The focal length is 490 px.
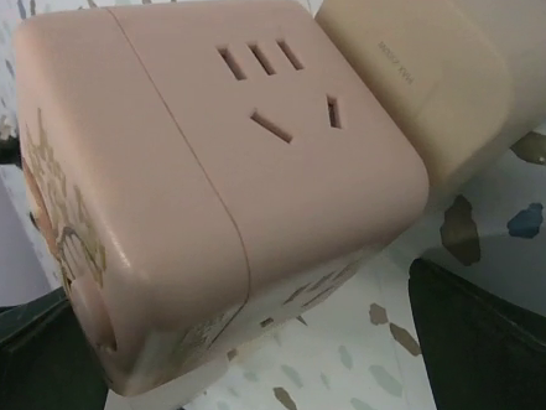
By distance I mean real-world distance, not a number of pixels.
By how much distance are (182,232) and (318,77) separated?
0.140ft

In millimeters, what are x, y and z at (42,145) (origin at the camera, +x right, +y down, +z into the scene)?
(-39, -10, 83)

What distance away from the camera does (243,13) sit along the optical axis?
9.4 centimetres

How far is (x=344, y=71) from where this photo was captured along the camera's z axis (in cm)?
9.5

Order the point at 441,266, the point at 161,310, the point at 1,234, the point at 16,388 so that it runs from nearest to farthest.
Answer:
the point at 161,310, the point at 16,388, the point at 441,266, the point at 1,234

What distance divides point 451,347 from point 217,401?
0.850 ft

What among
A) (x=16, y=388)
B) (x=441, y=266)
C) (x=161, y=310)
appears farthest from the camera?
(x=441, y=266)

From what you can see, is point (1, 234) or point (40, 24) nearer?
point (40, 24)

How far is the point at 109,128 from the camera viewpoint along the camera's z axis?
72mm

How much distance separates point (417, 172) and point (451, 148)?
0.033 ft

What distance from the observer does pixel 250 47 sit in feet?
0.302

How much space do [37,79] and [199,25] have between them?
0.030 metres

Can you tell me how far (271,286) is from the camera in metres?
0.075

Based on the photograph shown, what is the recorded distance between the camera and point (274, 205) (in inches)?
2.89

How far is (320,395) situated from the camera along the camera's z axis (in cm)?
22.7

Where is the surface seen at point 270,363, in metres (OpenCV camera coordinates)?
(-0.001, 0.083, 0.253)

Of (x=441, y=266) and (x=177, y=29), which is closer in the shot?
(x=177, y=29)

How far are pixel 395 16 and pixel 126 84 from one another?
0.052 meters

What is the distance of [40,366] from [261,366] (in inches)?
7.20

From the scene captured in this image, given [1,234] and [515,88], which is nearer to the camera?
[515,88]

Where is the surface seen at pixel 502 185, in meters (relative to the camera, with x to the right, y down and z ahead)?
(0.057, -0.005, 0.120)

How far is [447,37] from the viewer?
8.6cm

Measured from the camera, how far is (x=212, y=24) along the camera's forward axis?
0.295 feet
